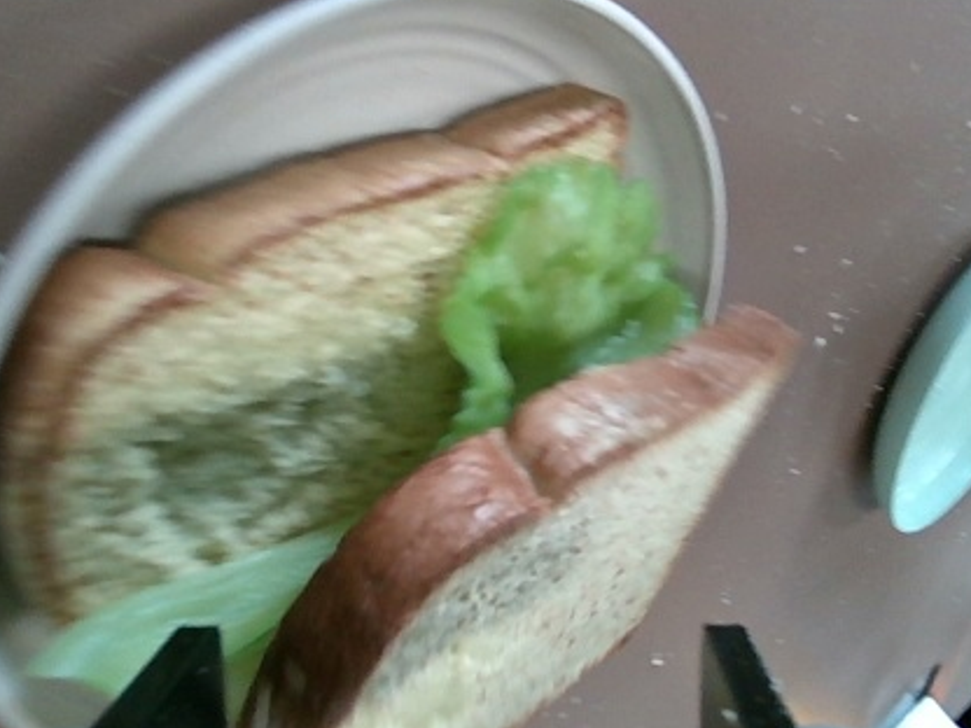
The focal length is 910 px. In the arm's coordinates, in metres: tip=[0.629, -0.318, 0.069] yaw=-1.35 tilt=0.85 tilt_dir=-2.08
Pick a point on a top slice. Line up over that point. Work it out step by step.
Top slice: at (514, 603)
Where the gripper would land: (465, 652)
Offset right in the picture ≈ 0.008 m
Offset up in the picture ≈ 0.013 m
Picture right, in the arm's axes = (cos(yaw), sin(yaw)) = (cos(-1.35), sin(-1.35)) = (0.219, -0.976)
Picture up, in the arm's axes = (-sin(yaw), cos(yaw)) = (0.976, 0.219)
Move = offset right * picture right + offset up * picture up = 0.008 * (0.219, -0.976) + 0.013 * (0.976, 0.219) = (0.014, -0.005) m
Target = tip + move = (0.629, -0.318) + (0.014, -0.005) = (0.643, -0.323) m
Distance to move = sqrt(0.014^2 + (-0.005)^2) = 0.015 m
Lined up before the move (within 0.02 m)? 0.015 < 0.02, so yes
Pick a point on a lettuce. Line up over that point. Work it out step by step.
Lettuce: at (561, 276)
Where the gripper would land: (465, 652)
Offset right in the picture ≈ 0.059 m
Offset up in the picture ≈ 0.036 m
Picture right, in the arm's axes = (cos(yaw), sin(yaw)) = (cos(-1.35), sin(-1.35)) = (0.219, -0.976)
Picture up, in the arm's axes = (-sin(yaw), cos(yaw)) = (0.976, 0.219)
Move = offset right * picture right + offset up * picture up = 0.059 * (0.219, -0.976) + 0.036 * (0.976, 0.219) = (0.048, -0.050) m
Target = tip + move = (0.629, -0.318) + (0.048, -0.050) = (0.677, -0.368) m
Distance to move = sqrt(0.048^2 + (-0.050)^2) = 0.069 m
Lined up before the move (within 0.02 m)? 0.069 >= 0.02, so no
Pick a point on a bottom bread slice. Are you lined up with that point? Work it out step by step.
Bottom bread slice: at (234, 374)
Where the gripper would land: (465, 652)
Offset right in the picture ≈ -0.013 m
Offset up in the picture ≈ 0.044 m
Picture right, in the arm's axes = (cos(yaw), sin(yaw)) = (cos(-1.35), sin(-1.35)) = (0.219, -0.976)
Picture up, in the arm's axes = (-sin(yaw), cos(yaw)) = (0.976, 0.219)
Move = offset right * picture right + offset up * picture up = -0.013 * (0.219, -0.976) + 0.044 * (0.976, 0.219) = (0.040, 0.022) m
Target = tip + move = (0.629, -0.318) + (0.040, 0.022) = (0.669, -0.296) m
Distance to move = sqrt(0.040^2 + 0.022^2) = 0.046 m
Lined up (within 0.02 m)? 0.046 >= 0.02, so no
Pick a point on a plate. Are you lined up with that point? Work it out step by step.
Plate: at (351, 31)
Where the gripper would land: (465, 652)
Offset right in the picture ≈ 0.028 m (measured parallel to the ground, though from here the point appears left of the landing spot)
Offset up in the picture ≈ 0.092 m
Picture right, in the arm's axes = (cos(yaw), sin(yaw)) = (cos(-1.35), sin(-1.35)) = (0.219, -0.976)
Picture up, in the arm's axes = (-sin(yaw), cos(yaw)) = (0.976, 0.219)
Move = offset right * picture right + offset up * picture up = 0.028 * (0.219, -0.976) + 0.092 * (0.976, 0.219) = (0.096, -0.007) m
Target = tip + move = (0.629, -0.318) + (0.096, -0.007) = (0.725, -0.325) m
Distance to move = sqrt(0.096^2 + (-0.007)^2) = 0.096 m
Lined up (within 0.02 m)? 0.096 >= 0.02, so no
